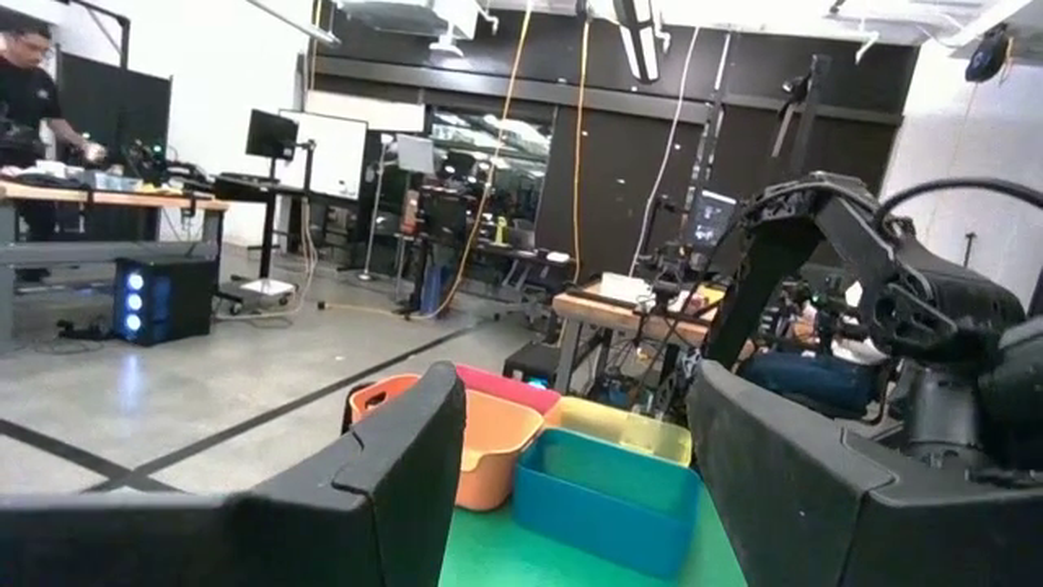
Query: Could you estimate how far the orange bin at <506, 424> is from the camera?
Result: Approximately 0.686 m.
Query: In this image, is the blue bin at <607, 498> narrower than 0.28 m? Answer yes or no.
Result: Yes.
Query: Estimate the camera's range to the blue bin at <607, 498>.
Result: Approximately 0.528 m.
